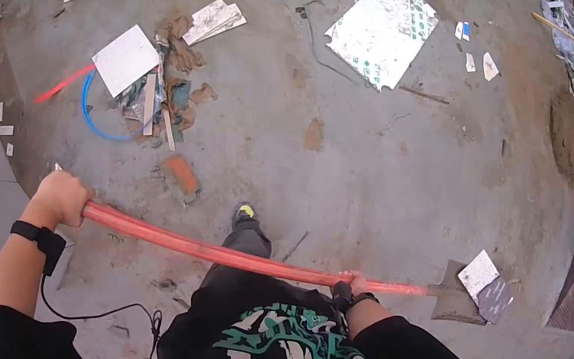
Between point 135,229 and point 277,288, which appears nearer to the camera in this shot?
point 135,229

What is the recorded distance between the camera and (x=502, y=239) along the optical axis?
67.65 inches

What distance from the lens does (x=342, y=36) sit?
152.6cm

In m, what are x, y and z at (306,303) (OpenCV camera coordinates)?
(0.045, 0.296, 0.679)

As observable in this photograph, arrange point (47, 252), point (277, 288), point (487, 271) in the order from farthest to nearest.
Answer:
point (487, 271), point (277, 288), point (47, 252)

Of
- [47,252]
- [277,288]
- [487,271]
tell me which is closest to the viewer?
[47,252]

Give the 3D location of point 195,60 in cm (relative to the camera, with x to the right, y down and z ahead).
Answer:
(-45.4, -57.7, 136.0)

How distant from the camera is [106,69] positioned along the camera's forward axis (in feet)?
4.091

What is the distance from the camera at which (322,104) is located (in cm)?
149.0

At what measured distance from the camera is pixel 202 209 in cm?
132.9

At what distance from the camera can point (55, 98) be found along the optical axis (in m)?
1.189

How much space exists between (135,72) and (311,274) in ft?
4.004

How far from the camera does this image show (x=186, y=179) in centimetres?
122.7

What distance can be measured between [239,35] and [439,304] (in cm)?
155.1

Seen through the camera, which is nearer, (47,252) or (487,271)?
(47,252)

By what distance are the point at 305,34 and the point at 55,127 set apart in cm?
144.4

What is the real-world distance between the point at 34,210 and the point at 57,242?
0.282ft

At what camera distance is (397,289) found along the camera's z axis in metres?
0.784

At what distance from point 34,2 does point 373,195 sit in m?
2.348

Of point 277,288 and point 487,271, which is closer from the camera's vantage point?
point 277,288

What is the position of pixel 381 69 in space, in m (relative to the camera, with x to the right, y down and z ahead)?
(0.536, -0.609, 1.558)

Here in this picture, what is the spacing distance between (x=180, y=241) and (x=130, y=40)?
1.289 metres

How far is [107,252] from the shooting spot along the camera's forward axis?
4.031 feet
